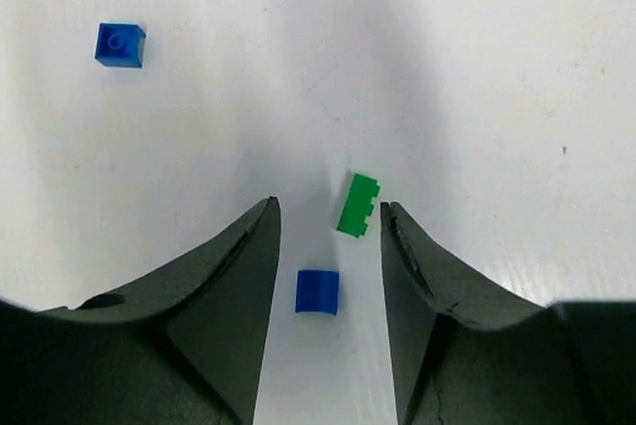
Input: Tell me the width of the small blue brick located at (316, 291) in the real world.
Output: Probably around 0.016 m.
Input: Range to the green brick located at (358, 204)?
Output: Depth: 0.194 m.
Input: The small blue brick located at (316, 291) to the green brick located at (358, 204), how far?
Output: Roughly 0.037 m.
